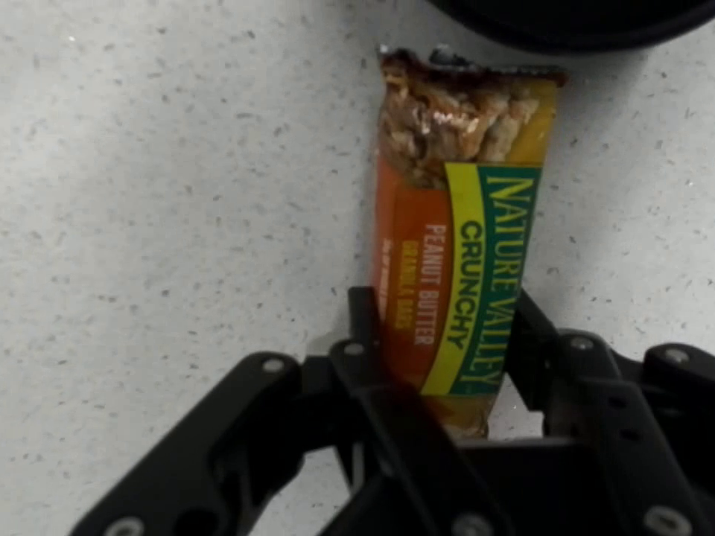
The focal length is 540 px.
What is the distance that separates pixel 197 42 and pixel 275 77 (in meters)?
0.024

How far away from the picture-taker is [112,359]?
187 millimetres

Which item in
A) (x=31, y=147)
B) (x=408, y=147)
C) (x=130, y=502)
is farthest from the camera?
(x=31, y=147)

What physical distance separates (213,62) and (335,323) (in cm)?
9.8

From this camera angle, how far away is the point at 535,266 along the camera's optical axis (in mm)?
212

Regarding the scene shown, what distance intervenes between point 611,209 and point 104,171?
0.180 meters

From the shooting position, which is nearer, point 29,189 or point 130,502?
point 130,502

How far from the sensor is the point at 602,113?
19.4 cm

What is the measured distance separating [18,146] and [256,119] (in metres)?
0.070

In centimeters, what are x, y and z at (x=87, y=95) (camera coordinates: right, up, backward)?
(-7.9, 5.0, -15.6)

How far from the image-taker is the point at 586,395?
0.331ft

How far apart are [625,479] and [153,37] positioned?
6.14 inches

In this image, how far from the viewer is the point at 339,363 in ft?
0.394

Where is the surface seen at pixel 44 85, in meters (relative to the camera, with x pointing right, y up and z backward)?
(-0.090, 0.052, -0.152)

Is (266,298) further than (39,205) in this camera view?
Yes

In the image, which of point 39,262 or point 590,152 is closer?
point 39,262

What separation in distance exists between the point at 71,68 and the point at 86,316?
79 mm

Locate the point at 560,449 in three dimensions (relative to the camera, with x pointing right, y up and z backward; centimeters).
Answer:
(3.5, -3.1, -9.5)

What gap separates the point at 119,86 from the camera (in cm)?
15.7

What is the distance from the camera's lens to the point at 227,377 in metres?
0.114

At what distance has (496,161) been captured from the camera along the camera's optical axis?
0.126 metres

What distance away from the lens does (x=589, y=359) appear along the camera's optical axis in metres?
0.120

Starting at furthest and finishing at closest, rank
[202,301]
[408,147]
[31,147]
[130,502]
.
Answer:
[202,301] → [31,147] → [408,147] → [130,502]
